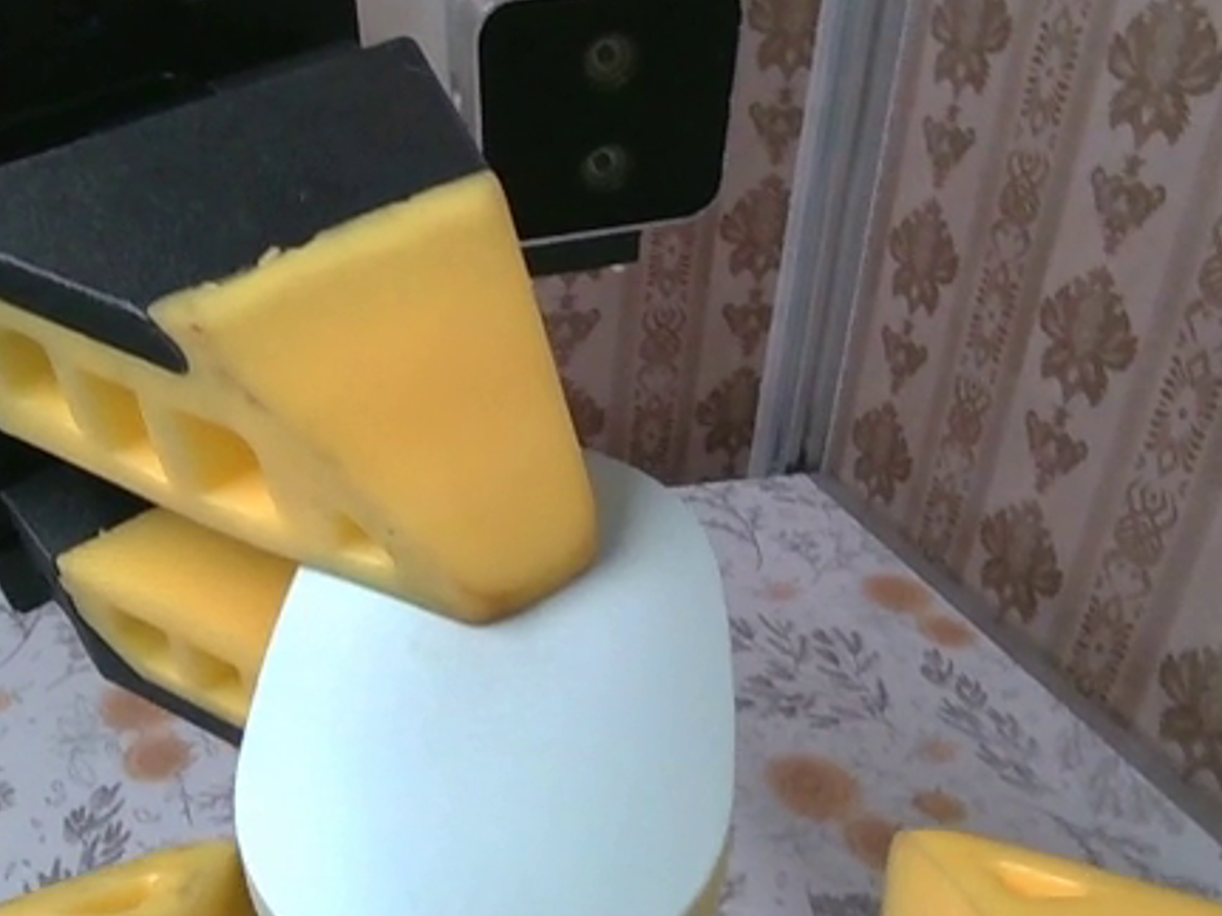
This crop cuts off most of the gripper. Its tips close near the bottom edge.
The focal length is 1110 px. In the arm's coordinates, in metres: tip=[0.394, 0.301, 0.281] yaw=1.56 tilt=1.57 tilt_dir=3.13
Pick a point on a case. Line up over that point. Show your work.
Case: at (500, 781)
Where the gripper would land: (575, 889)
Offset right in the image ≈ -0.007 m
Offset up in the image ≈ -0.004 m
Image right, in the arm's axes = (cos(yaw), sin(yaw)) = (cos(1.56), sin(1.56)) = (0.011, 1.000)
Image up, in the arm's axes = (-sin(yaw), cos(yaw)) = (-1.000, 0.011)
Move = offset right * image right + offset up * image up = -0.007 * (0.011, 1.000) + (-0.004) * (-1.000, 0.011) = (0.004, -0.007) m
Target = tip + move = (0.394, 0.301) + (0.004, -0.007) = (0.398, 0.294) m
Distance to move = sqrt(0.004^2 + (-0.007)^2) = 0.008 m
Lined up to begin with (within 0.02 m)? 0.008 < 0.02, so yes
